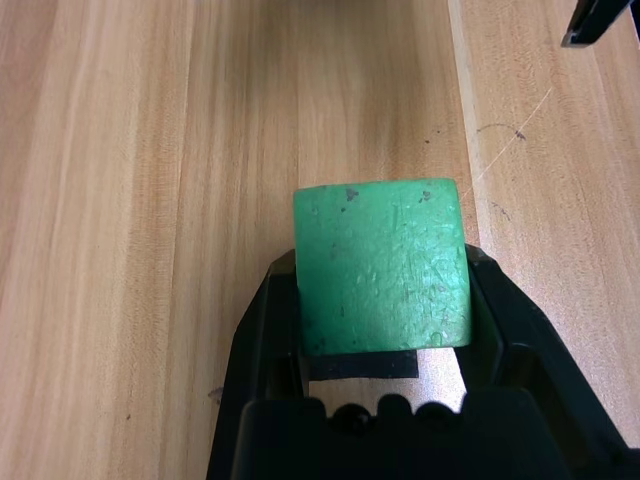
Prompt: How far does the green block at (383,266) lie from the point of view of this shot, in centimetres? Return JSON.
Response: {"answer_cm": 10.1}

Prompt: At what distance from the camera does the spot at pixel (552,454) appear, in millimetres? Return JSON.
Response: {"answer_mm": 51}

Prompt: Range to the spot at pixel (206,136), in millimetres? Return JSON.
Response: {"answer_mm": 200}

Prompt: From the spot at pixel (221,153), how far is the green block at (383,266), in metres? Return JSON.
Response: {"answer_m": 0.127}

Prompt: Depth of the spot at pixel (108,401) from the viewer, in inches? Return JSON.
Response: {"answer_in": 6.7}

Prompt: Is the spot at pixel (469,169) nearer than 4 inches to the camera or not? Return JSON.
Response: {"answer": false}

